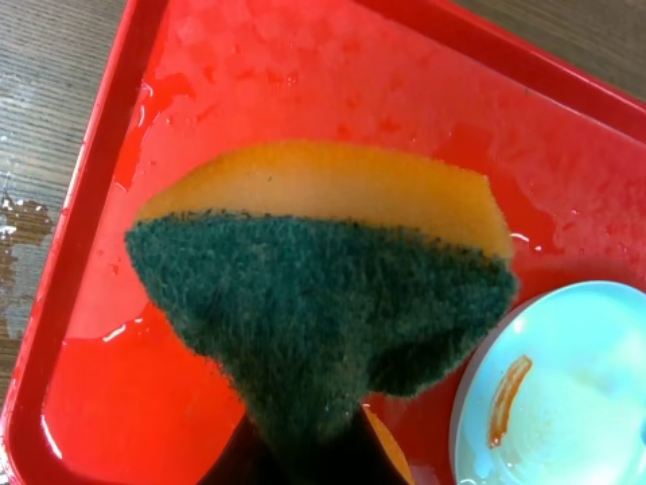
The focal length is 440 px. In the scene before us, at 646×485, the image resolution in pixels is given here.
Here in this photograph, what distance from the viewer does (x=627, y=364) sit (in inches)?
11.89

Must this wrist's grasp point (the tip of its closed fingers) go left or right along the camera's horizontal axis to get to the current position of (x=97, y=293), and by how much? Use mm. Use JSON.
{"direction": "left", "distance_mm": 102}

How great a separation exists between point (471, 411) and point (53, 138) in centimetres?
27.0

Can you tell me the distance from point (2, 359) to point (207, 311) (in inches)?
7.33

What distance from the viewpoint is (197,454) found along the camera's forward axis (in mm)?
221

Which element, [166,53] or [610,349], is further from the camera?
[610,349]

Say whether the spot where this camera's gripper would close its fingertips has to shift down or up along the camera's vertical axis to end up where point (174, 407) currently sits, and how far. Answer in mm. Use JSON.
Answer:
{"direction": "down", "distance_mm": 49}

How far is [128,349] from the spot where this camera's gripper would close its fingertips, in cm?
14.5

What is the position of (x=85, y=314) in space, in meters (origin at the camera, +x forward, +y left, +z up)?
(0.200, 0.112, -0.034)

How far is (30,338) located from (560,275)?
0.971 ft

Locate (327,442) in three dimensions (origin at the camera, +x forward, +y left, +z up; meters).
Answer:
(0.065, -0.001, -0.030)

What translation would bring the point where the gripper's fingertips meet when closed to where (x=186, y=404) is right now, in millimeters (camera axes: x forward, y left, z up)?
(123, 65, -48)

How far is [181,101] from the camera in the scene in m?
0.207

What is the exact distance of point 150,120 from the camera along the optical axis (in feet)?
0.666

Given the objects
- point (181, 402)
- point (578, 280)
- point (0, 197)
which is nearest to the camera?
point (0, 197)

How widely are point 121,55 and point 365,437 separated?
0.618 feet

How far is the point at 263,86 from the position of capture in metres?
0.218

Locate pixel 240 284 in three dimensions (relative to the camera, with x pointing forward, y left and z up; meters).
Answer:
(0.065, 0.012, -0.006)

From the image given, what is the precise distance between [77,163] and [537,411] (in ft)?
0.983

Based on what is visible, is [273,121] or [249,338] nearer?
[249,338]

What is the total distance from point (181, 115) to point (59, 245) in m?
0.081

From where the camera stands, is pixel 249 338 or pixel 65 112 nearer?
pixel 249 338

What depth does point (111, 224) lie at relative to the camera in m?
0.201

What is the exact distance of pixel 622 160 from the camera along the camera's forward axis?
29.1cm

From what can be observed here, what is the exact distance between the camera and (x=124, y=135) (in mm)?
200

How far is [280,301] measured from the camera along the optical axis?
2.53 inches

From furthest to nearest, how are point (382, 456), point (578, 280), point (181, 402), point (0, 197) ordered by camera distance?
point (578, 280)
point (181, 402)
point (0, 197)
point (382, 456)
